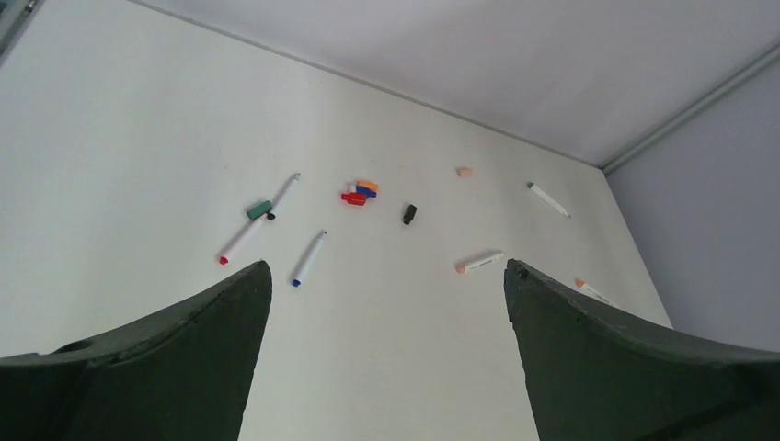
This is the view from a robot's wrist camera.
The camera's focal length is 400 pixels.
(1) If the photo were flipped upside down, which of the thin pen located at (287, 188) or the blue-tipped pen located at (308, 259) would end up nearer the top edge?
Solution: the blue-tipped pen
(2) Which direction, left or right, would the thin pen located at (287, 188) travel in this view if relocated to the gripper's other side?
Solution: right
(3) If a tape measure were stretched from the black cap located at (409, 214) to the red-tipped pen located at (241, 244), which way would it unroll in the image, left or right?
Solution: left
(4) Two claims: the red-tipped pen located at (241, 244) is to the left of the black cap located at (409, 214), or the red-tipped pen located at (241, 244) is to the right of the black cap located at (409, 214), from the camera's view. Which direction appears in the false claim: right or left?
Solution: right
